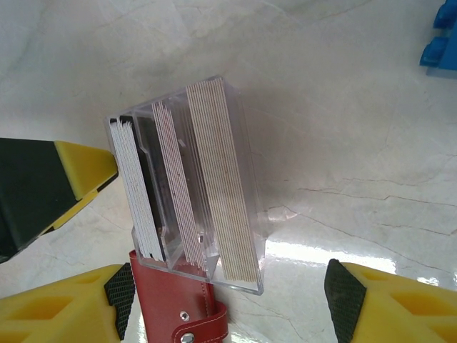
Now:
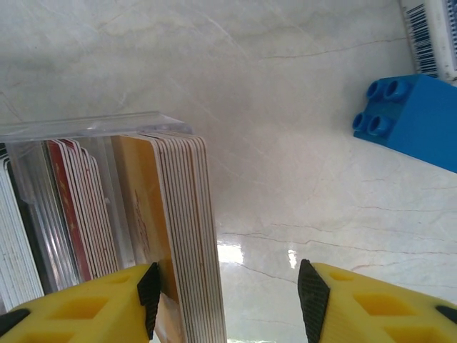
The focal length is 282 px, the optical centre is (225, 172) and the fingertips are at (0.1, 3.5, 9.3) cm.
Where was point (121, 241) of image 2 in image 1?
[194, 170]
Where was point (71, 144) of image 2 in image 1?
[157, 103]
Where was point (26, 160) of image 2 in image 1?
[144, 123]
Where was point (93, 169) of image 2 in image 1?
[170, 119]
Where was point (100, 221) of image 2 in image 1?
[176, 154]
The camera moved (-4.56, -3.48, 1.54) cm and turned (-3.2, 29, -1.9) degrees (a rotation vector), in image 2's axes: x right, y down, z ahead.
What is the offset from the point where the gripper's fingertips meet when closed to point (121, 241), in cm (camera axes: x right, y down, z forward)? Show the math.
In image 1: (194, 170)
Lens distortion: small
Without the rotation = (194, 170) rotated by (3.2, -29, 1.9) degrees = (26, 148)
Shift in x = 26 - 121 = -95 px
Pixels from centre = 26 - 225 = -199 px
Depth = (focal length · move right - pixels from centre · move ahead) / shift = (282 · (-4.56) - (-199) · 1.54) / (-95) = (-1285.92 - (-306.46)) / (-95) = -979.46 / (-95) = 10.3 cm
Right of the camera = (x - centre x) · depth / focal length = (121 - 225) · 10.3 / 282 = -3.8 cm
Down from the camera = (y - centre y) · depth / focal length = (241 - 172) · 10.3 / 282 = 2.5 cm
From the fingertips = (right, down, depth) - fingertips = (-3.8, 2.5, 10.3) - (0.1, 3.5, 9.3) = (-3.9, -1.0, 1.0) cm
Between the fingers? maybe
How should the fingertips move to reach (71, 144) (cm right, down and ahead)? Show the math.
In image 1: (157, 103)
Lens distortion: small
Without the rotation = (157, 103) rotated by (3.2, -29, 1.9) degrees = (-34, 55)
Shift in x = -34 - 71 = -105 px
Pixels from centre = -34 - 225 = -259 px
Depth = (focal length · move right - pixels from centre · move ahead) / shift = (282 · (-4.56) - (-259) · 1.54) / (-105) = (-1285.92 - (-398.86)) / (-105) = -887.06 / (-105) = 8.4 cm
Right of the camera = (x - centre x) · depth / focal length = (71 - 225) · 8.4 / 282 = -4.6 cm
Down from the camera = (y - centre y) · depth / focal length = (144 - 172) · 8.4 / 282 = -0.8 cm
From the fingertips = (right, down, depth) - fingertips = (-4.6, -0.8, 8.4) - (0.1, 3.5, 9.3) = (-4.7, -4.3, -0.9) cm
Between the fingers? no
